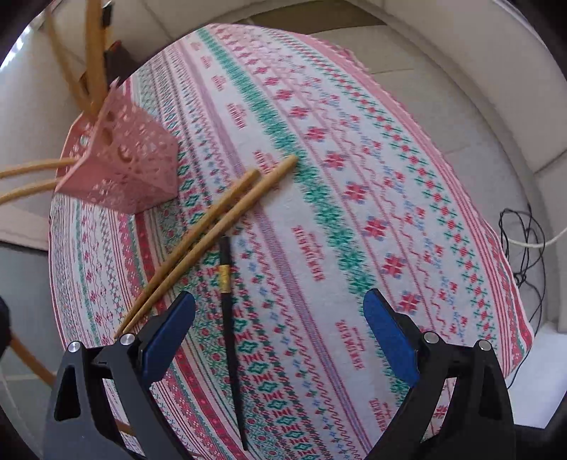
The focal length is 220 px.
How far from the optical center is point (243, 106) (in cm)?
18.2

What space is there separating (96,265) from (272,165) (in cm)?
24.4

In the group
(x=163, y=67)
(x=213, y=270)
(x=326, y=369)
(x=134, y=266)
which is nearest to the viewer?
(x=326, y=369)

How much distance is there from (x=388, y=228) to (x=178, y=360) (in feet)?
0.655

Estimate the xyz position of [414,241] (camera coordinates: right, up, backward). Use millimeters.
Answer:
(92, -6, -129)

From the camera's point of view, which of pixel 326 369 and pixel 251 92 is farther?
pixel 251 92

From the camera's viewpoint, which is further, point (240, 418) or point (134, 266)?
point (134, 266)

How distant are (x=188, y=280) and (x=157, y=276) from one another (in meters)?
0.031

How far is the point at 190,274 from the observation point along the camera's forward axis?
0.533 feet

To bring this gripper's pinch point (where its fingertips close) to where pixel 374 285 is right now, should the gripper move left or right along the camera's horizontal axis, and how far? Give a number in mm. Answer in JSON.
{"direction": "right", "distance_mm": 61}

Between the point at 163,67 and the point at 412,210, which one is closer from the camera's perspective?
the point at 412,210

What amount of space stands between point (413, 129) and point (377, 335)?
15.9cm

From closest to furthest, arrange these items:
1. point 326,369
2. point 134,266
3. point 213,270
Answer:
point 326,369, point 213,270, point 134,266

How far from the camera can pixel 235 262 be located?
155 mm

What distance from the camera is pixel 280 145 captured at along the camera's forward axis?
6.47 inches

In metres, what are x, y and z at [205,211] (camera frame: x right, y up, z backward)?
(-0.061, 0.018, -0.169)

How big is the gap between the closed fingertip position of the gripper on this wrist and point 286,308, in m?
0.019

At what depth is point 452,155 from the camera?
364 millimetres

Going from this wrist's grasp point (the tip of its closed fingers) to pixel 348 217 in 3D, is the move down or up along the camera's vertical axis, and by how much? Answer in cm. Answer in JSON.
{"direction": "up", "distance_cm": 4.7}

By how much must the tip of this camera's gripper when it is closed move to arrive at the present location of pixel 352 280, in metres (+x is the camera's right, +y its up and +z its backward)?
(0.046, 0.006, -0.006)

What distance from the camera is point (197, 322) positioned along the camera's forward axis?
0.155 metres

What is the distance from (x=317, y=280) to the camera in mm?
140

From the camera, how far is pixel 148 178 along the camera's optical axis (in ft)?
0.469

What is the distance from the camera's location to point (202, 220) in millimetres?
160

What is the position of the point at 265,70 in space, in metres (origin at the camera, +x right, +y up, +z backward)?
(-0.016, 0.177, -0.188)

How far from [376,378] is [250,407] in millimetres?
100

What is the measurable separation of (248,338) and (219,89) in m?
0.245
